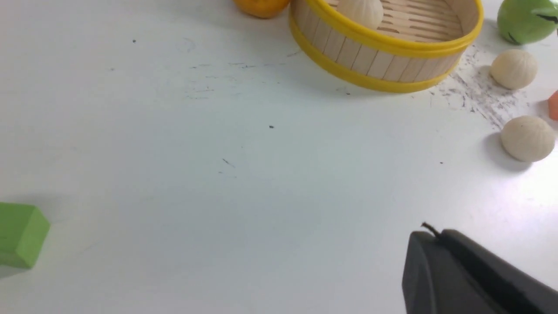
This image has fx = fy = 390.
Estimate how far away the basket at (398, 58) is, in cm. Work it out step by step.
True size ≈ 18.0 cm
Edges: (300, 46), (467, 46)
Size in the image = 467 - 300 = 167 px
Distance = focal length × true size / size in the image = 390 × 18.0 / 167 = 42.0 cm
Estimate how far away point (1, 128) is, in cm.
33.7
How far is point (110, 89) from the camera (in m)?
0.381
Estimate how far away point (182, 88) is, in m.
0.397
